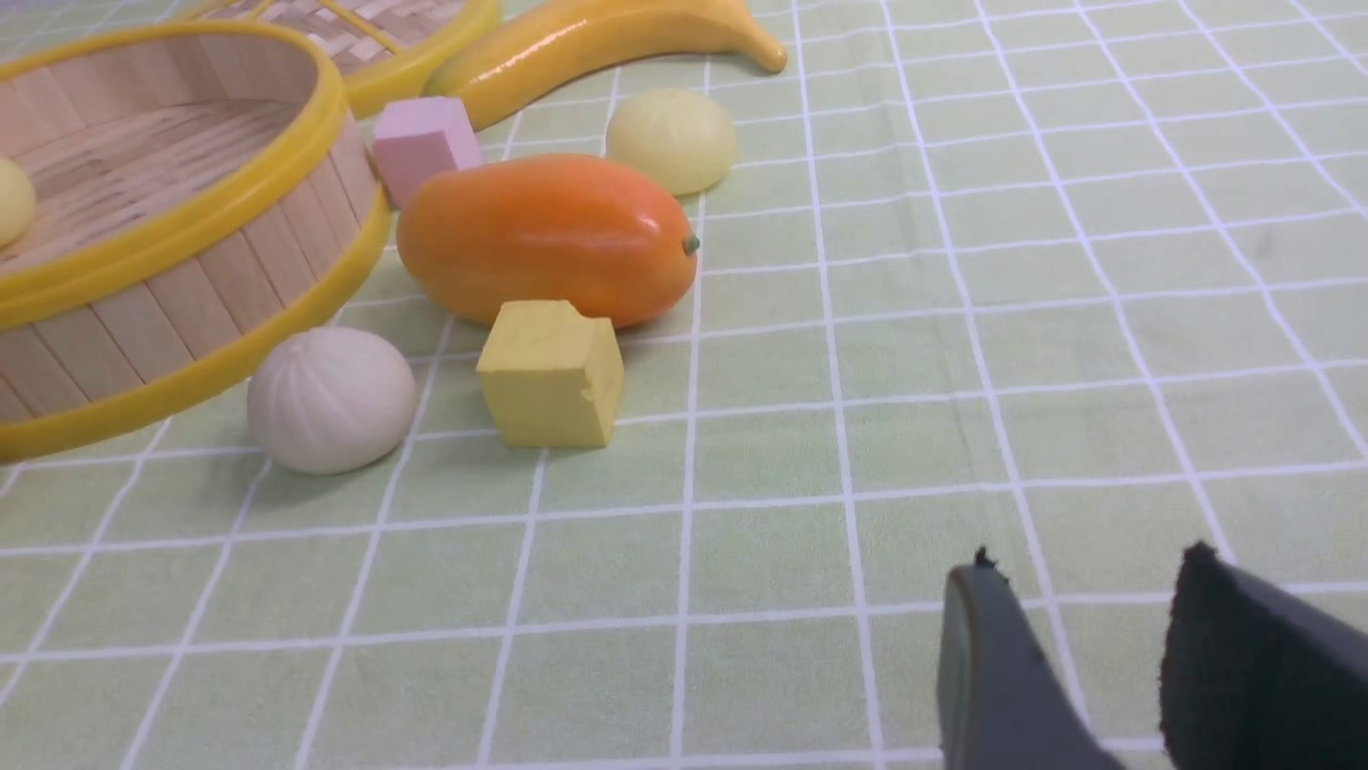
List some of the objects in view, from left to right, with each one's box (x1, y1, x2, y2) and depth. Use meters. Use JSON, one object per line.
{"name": "round wooden basket", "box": [0, 21, 390, 461], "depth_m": 0.338}
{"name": "pale yellow ball", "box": [0, 156, 36, 247], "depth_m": 0.402}
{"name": "white round object", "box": [247, 327, 418, 475], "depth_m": 0.302}
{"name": "pink block", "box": [372, 97, 483, 209], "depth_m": 0.414}
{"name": "yellow block", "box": [477, 301, 624, 448], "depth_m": 0.294}
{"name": "white round object", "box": [606, 89, 737, 196], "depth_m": 0.400}

